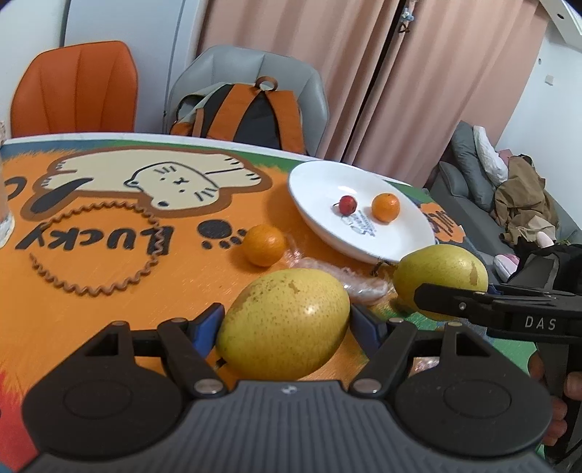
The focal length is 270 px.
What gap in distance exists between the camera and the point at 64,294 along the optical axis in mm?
166

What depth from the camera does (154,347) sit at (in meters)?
0.087

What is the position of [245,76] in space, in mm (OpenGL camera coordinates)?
(-132, 516, -723)

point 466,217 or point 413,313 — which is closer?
point 413,313

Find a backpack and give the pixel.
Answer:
(251, 113)

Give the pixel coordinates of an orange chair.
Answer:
[76,87]

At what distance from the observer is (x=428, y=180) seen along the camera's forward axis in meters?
2.005

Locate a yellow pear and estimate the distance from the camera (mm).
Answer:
(284,324), 116 mm

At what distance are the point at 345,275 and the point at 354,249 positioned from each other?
28 mm

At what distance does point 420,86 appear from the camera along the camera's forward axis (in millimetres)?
1383

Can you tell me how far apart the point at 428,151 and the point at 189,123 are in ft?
5.912

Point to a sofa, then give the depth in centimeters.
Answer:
(473, 197), 170.6 centimeters

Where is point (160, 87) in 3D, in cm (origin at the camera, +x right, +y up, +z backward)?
(-47.7, 58.1, -81.1)

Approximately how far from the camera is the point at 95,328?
0.526 ft

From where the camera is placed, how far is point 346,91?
4.505ft

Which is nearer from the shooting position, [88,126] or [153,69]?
[88,126]

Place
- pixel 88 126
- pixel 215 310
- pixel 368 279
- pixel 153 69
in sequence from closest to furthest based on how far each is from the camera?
1. pixel 215 310
2. pixel 368 279
3. pixel 88 126
4. pixel 153 69

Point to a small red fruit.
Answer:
(347, 204)

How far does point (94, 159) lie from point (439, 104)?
6.539 ft

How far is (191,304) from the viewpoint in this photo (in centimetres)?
20.6

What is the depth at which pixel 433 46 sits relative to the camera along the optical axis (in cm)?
117.8

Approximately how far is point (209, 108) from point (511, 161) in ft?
7.556

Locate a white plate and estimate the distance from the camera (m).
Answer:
(327, 189), 0.383 m
